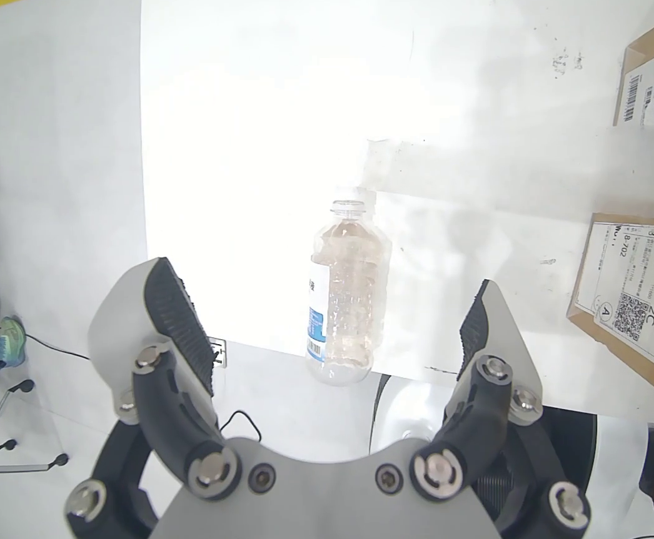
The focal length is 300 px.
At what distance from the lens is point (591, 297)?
23.6 cm

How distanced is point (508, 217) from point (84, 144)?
1.330 m

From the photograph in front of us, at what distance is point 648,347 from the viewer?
0.173 m

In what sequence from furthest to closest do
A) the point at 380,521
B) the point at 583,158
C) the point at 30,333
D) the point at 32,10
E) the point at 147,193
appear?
1. the point at 30,333
2. the point at 32,10
3. the point at 147,193
4. the point at 583,158
5. the point at 380,521

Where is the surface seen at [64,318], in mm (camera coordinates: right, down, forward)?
(-1127, 212, 1239)

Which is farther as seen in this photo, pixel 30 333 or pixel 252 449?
pixel 30 333

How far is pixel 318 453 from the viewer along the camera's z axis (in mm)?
1072

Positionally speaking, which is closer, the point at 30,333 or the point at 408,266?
the point at 408,266

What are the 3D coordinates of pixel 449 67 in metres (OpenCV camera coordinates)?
(0.104, -0.172, 0.246)

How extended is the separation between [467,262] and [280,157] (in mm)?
209

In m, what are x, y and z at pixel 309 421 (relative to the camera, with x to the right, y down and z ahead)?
(-0.061, 0.537, 1.051)

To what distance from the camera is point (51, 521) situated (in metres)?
1.708

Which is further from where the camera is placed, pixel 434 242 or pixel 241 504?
pixel 434 242

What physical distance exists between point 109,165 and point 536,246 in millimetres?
1259

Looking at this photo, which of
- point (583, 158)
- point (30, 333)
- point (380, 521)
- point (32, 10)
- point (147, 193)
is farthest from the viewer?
point (30, 333)

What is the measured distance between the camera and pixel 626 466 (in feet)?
1.822

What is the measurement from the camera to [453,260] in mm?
283

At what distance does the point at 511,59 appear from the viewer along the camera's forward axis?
0.234 metres

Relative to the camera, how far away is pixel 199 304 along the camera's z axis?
1.176 feet

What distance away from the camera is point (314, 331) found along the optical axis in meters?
0.246

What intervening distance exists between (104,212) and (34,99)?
50.2cm

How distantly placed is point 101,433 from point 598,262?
1900 millimetres

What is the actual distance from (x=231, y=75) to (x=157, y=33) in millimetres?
100
